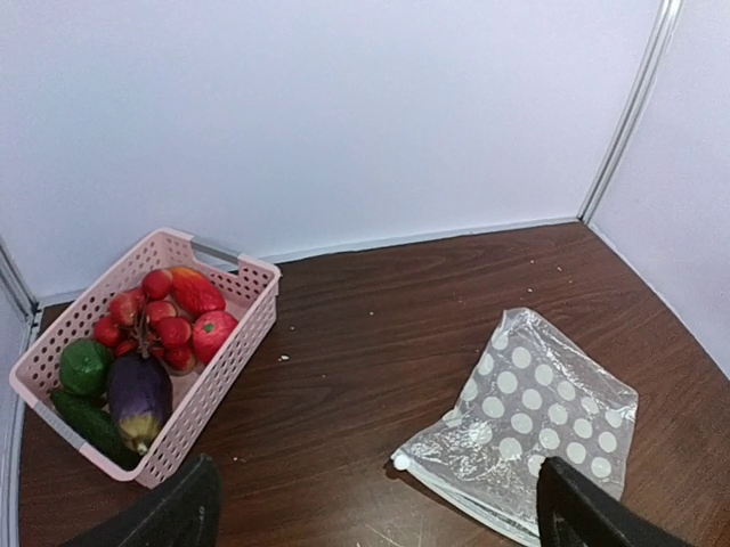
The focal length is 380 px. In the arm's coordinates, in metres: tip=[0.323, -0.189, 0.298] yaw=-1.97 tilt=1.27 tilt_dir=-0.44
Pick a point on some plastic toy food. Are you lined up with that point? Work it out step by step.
Plastic toy food: at (161, 343)
Spot straight below the gripper: below the image
Gap right in the image ≈ -0.210 m
Gap up in the image ≈ 0.199 m
Image right, in the arm's axes = (cos(yaw), sin(yaw)) = (cos(-1.97), sin(-1.97)) = (-0.389, -0.921)
Image up, in the arm's axes = (-sin(yaw), cos(yaw)) = (0.921, -0.389)
Move = gap right × image right + gap up × image up = -0.210 × (-0.389, -0.921) + 0.199 × (0.921, -0.389) = (0.265, 0.116) m
Goal = tip + move = (0.323, -0.189) + (0.265, 0.116) = (0.588, -0.073) m
Length of the move = √(0.265² + 0.116²) = 0.289 m
Lined up (within 0.02 m)? 0.289 ≥ 0.02, so no
